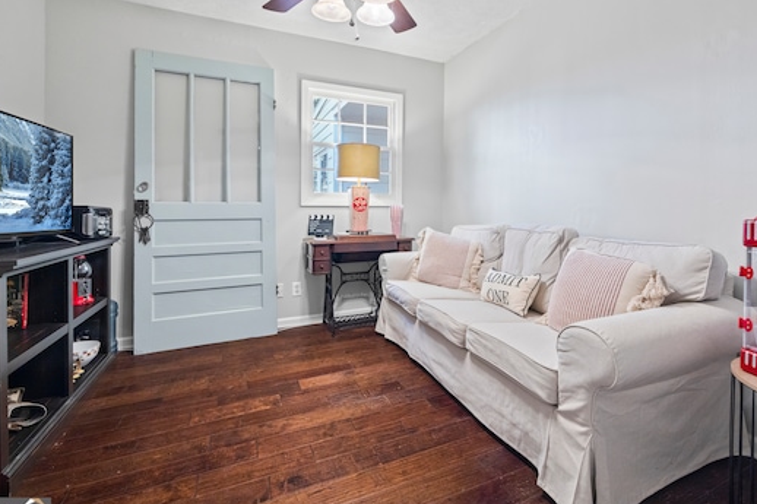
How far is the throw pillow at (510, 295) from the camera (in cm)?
216.0
